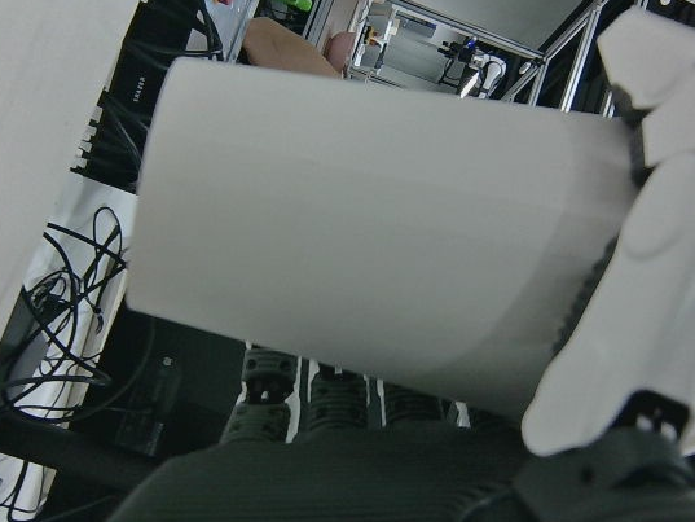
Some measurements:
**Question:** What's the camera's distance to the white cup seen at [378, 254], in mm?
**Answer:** 110 millimetres or so.

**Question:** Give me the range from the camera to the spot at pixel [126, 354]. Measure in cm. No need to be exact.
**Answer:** 64 centimetres, roughly.

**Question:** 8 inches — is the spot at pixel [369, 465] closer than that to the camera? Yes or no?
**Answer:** yes

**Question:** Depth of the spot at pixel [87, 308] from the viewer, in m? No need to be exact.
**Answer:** Somewhere near 0.80 metres.

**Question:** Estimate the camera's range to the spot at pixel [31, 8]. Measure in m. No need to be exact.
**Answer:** Roughly 0.36 metres from the viewpoint.

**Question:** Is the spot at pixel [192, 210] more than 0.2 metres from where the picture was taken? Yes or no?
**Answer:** no

